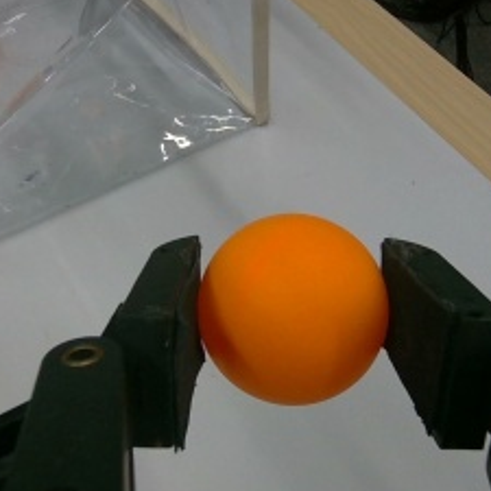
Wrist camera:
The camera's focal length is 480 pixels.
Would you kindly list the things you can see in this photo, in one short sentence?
I can see an orange ball, dark gripper jaws, a clear plastic item with a tan strip, and a white surface with a wood-coloured edge.
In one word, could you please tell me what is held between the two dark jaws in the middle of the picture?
Ball
50 mm: is the orange ball @ (293,308) wider than that?
no
How far is the orange ball @ (293,308) from me, looking through this camera (mm)?
79
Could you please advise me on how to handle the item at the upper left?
Please lift the thin clear plastic gently by its edge so that it doesn't crease or tear.
